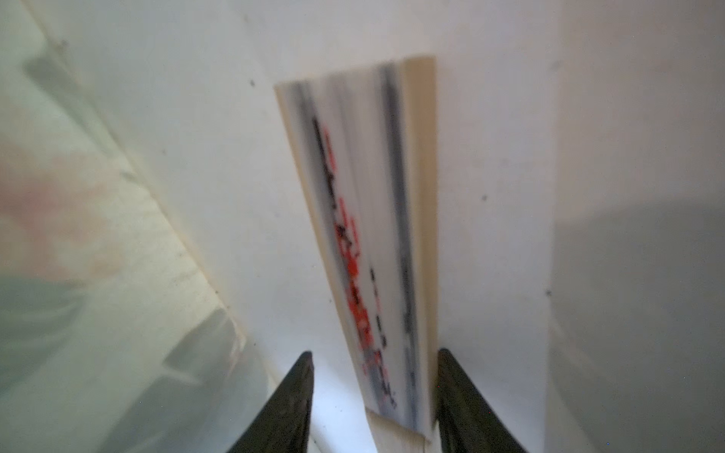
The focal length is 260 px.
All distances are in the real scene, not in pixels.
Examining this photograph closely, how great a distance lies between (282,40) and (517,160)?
6.8cm

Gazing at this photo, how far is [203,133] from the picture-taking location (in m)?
0.10

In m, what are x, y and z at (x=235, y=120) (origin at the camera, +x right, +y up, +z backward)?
(-0.044, 0.034, -0.088)

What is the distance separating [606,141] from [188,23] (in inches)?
4.40

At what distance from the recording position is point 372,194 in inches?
2.86

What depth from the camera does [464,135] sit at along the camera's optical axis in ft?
0.21

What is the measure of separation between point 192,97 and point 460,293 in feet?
0.36

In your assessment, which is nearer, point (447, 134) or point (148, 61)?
point (447, 134)

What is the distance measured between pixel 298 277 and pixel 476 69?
10.4 centimetres

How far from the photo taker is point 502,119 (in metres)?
0.06

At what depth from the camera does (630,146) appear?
0.171 ft

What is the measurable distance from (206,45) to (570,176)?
104mm

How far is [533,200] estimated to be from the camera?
0.213 ft

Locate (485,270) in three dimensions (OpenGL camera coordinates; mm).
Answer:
(38, -13, -78)

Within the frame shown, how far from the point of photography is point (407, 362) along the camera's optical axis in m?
0.09

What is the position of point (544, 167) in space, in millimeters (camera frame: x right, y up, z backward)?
(44, 13, -61)

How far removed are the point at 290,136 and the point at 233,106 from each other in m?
0.03

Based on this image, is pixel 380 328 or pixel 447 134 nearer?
pixel 447 134

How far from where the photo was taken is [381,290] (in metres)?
0.09

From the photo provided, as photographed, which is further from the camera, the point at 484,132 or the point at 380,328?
the point at 380,328

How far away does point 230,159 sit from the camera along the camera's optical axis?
0.10 meters
